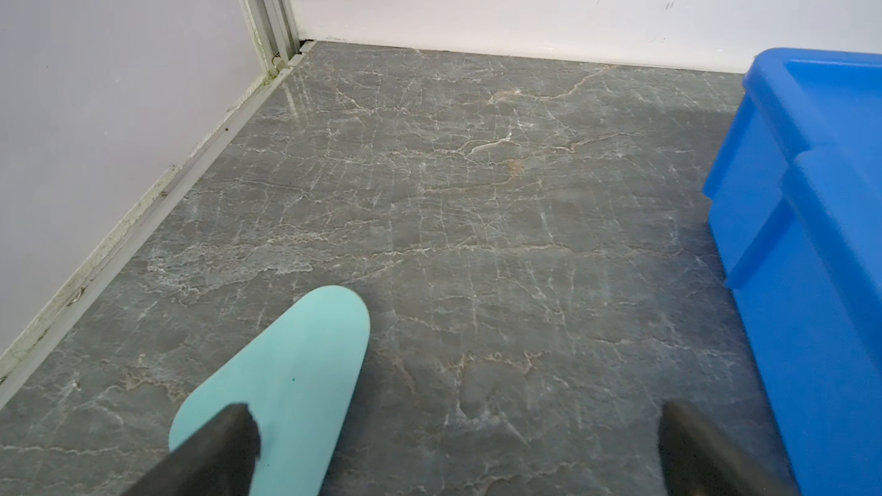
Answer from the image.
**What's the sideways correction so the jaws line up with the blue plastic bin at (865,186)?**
13.8 cm right

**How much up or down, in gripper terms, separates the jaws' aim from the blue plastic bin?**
2.9 cm up

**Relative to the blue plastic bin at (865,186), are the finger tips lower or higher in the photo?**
lower

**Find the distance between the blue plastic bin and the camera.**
13.5 cm

